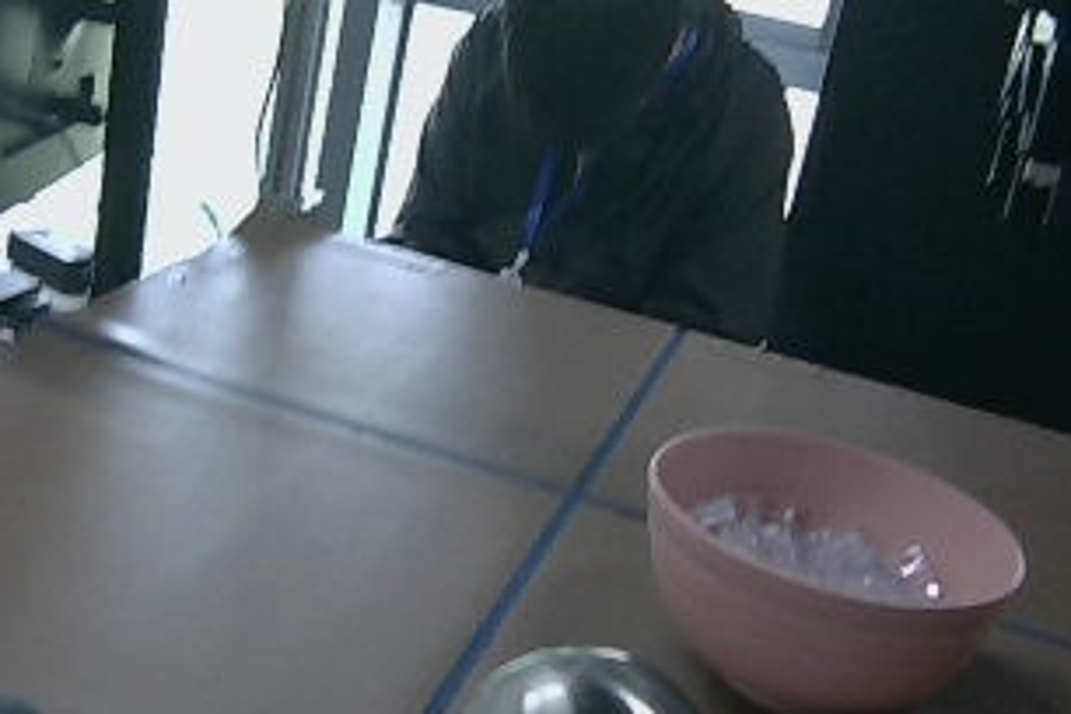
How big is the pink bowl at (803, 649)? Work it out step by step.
True size ≈ 16.9 cm
Edges: (649, 526), (986, 631)
Size in the image = √((986 − 649)² + (631 − 526)²) = 353 px
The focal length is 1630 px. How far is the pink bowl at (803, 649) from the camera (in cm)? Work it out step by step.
Depth = focal length × true size ÷ size in the image = 1630 × 16.9 ÷ 353 = 78.0 cm
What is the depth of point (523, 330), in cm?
129.2
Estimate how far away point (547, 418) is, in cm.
112.0
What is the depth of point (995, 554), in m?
0.853
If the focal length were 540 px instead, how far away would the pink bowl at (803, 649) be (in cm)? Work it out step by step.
Depth = focal length × true size ÷ size in the image = 540 × 16.9 ÷ 353 = 25.9 cm
